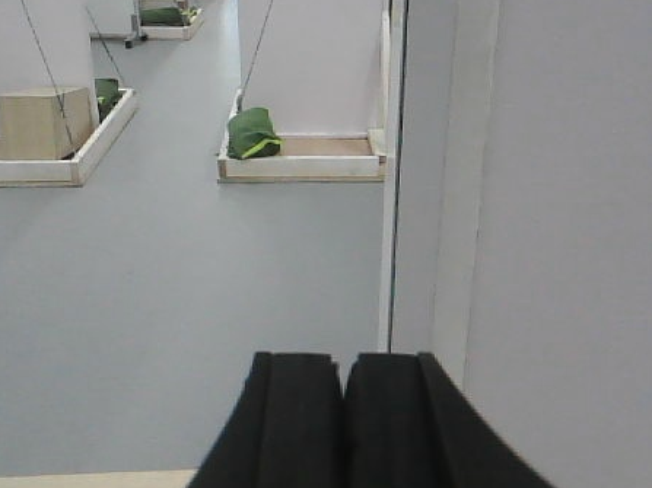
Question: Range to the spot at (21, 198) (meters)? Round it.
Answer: 2.6 m

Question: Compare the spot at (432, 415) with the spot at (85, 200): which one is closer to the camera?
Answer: the spot at (432, 415)

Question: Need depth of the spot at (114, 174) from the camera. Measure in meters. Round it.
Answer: 2.8 m

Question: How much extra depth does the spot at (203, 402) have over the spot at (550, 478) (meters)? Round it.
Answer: 0.9 m

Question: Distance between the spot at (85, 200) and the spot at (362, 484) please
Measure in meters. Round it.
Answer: 2.7 m

